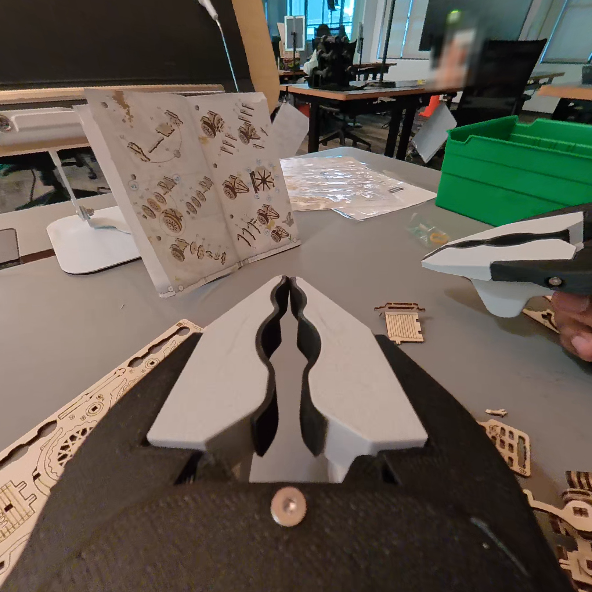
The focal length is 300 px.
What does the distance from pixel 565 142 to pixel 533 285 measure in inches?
17.07

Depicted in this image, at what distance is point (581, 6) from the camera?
4755 millimetres

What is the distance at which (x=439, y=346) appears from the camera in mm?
241

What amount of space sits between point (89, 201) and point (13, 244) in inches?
5.49

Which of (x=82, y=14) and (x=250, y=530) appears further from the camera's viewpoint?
(x=82, y=14)

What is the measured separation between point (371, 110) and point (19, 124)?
2.543m

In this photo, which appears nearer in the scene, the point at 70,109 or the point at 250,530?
the point at 250,530

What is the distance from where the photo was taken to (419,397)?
0.074 m

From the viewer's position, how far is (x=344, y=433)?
66 millimetres

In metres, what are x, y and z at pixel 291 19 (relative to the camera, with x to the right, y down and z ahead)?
(-0.056, -3.138, 3.481)

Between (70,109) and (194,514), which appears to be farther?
(70,109)

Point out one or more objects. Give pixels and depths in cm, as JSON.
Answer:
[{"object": "small slatted wooden assembly", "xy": [402, 323], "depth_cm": 25.0}, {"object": "white stand", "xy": [94, 234], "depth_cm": 37.4}, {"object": "open instruction booklet", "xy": [197, 185], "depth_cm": 28.5}, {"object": "grey table", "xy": [342, 273], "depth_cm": 32.2}, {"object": "green bin", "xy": [544, 166], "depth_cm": 34.0}]

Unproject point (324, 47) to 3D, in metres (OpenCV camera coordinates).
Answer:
(0.196, -1.726, 2.129)

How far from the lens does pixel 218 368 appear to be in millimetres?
81

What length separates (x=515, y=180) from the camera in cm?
36.9

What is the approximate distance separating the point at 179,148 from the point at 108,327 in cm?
16.9

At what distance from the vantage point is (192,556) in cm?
4.3

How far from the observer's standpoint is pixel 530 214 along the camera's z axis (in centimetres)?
37.3
